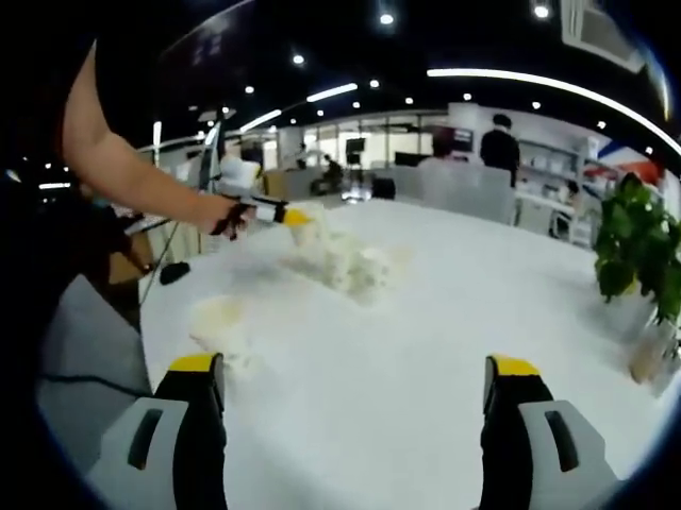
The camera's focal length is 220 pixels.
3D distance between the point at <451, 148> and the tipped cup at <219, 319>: 121.4 in
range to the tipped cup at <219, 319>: 8.1 in
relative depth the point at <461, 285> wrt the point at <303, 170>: -190.4 in
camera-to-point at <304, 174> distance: 209.5 in
